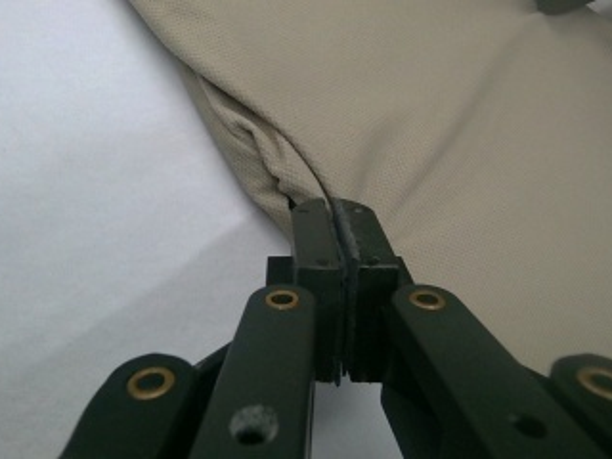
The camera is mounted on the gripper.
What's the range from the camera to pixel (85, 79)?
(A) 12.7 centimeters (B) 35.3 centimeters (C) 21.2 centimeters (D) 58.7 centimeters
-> (A) 12.7 centimeters
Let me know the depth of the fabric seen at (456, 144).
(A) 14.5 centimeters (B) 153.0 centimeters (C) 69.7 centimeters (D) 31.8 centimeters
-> (A) 14.5 centimeters
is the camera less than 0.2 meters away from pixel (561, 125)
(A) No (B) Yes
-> (B) Yes
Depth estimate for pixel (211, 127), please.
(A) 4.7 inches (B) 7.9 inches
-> (A) 4.7 inches
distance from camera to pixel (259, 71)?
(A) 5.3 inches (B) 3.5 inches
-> (A) 5.3 inches
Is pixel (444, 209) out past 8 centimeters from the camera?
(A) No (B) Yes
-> (B) Yes
